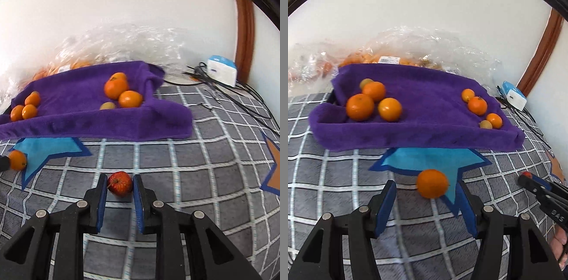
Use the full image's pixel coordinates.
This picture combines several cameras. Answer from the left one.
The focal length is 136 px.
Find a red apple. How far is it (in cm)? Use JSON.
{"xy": [120, 184], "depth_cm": 10.8}
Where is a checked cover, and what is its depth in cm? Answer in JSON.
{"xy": [183, 181], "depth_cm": 12.5}
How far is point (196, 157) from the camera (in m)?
0.14
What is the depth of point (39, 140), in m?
0.20
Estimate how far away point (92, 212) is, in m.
0.07
